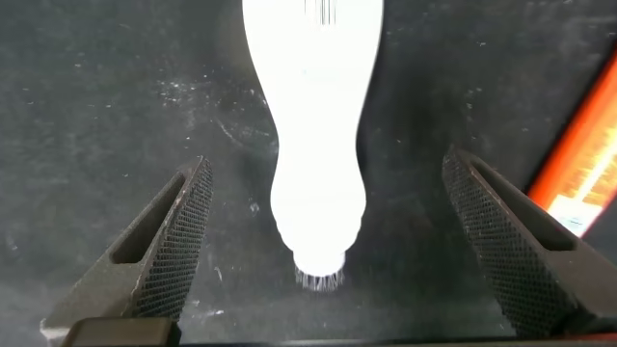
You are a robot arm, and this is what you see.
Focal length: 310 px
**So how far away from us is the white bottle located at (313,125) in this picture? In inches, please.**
5 in from the camera.

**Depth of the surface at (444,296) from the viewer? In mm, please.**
I'd say 194 mm.

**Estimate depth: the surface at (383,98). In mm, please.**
I'd estimate 142 mm.

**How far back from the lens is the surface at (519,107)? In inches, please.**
Maybe 6 in.

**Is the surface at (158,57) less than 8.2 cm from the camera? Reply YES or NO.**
NO.

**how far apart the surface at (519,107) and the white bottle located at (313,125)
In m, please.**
About 0.10 m apart.

